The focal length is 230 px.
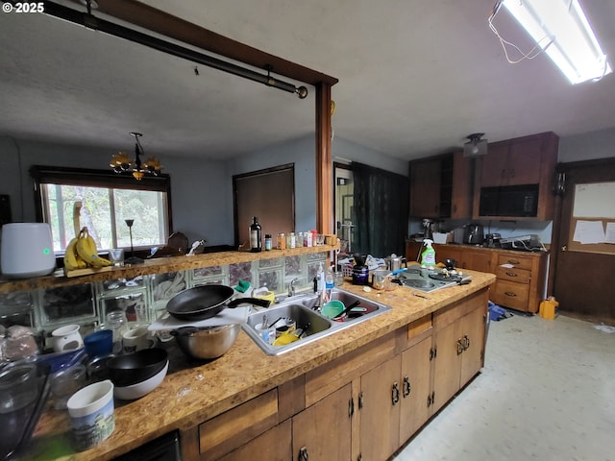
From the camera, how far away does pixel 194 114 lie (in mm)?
2195

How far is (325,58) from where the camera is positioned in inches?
56.2

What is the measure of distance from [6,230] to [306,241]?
50.4 inches

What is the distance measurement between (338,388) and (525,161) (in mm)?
3662

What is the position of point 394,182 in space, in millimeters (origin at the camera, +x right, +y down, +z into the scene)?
(1422, -778, 3836)

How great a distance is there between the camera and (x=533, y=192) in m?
2.96

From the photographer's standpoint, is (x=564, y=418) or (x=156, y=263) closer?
(x=156, y=263)

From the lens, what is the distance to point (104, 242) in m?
2.49

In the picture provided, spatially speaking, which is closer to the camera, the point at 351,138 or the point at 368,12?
the point at 368,12

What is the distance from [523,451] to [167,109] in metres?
3.49

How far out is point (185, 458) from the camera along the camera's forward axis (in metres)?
0.67

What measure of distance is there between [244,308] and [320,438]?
0.61 m

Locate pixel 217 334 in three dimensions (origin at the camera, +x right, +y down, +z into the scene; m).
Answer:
(-0.32, 0.37, 0.84)

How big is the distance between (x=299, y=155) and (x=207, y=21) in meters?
1.76

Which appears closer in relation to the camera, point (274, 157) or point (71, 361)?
point (71, 361)

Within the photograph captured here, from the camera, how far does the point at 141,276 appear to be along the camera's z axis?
1.06 meters

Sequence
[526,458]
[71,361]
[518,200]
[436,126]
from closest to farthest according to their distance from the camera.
[71,361] < [526,458] < [436,126] < [518,200]

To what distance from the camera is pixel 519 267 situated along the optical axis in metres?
3.00

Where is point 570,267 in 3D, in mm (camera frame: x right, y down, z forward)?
(3416, 481, 3049)

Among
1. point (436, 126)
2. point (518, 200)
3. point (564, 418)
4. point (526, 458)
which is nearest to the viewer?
point (526, 458)

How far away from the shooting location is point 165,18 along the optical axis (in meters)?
1.12

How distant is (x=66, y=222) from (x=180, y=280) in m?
1.52

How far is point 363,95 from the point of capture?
1901 millimetres
